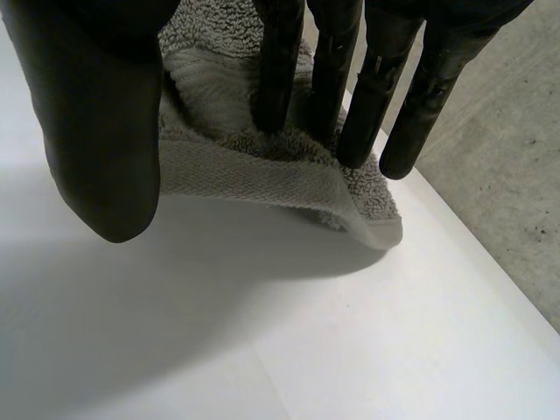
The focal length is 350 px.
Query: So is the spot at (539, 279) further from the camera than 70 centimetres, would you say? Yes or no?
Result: No.
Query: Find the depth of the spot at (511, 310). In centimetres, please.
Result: 43.3 centimetres.
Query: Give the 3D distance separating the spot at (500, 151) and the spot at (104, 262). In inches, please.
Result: 22.9 inches.
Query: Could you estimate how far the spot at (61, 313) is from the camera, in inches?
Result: 5.9 inches.
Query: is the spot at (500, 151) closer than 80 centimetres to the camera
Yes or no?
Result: Yes.
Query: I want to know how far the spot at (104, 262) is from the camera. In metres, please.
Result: 0.174 metres.
